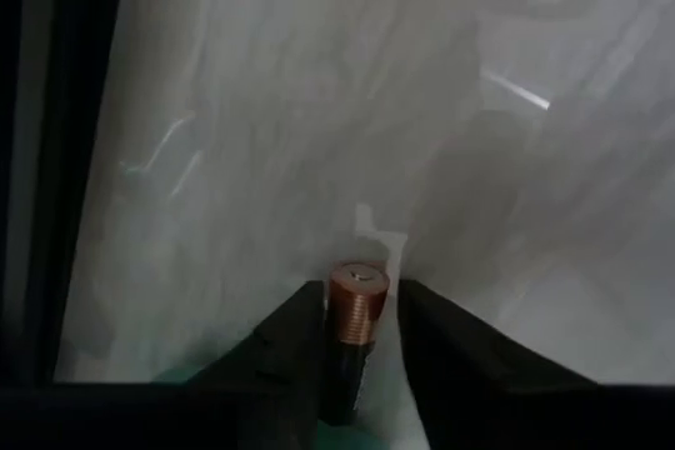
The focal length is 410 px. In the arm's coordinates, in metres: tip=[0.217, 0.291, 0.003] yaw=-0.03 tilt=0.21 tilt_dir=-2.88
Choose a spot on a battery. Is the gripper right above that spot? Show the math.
Battery: at (354, 328)
Going straight down, the gripper lands at: (357, 299)
Offset right in the image ≈ 0.001 m
Offset up in the image ≈ 0.001 m
Image right, in the arm's axes = (cos(yaw), sin(yaw)) = (cos(-0.03), sin(-0.03)) = (1.000, -0.030)
Image up, in the arm's axes = (-sin(yaw), cos(yaw)) = (0.030, 1.000)
Move = offset right × image right + offset up × image up = 0.001 × (1.000, -0.030) + 0.001 × (0.030, 1.000) = (0.001, 0.001) m
New position = tip + move = (0.217, 0.291) + (0.001, 0.001) = (0.218, 0.292) m
Length of the move = √(0.001² + 0.001²) = 0.001 m
Lined up (within 0.02 m)? 0.001 < 0.02, so yes
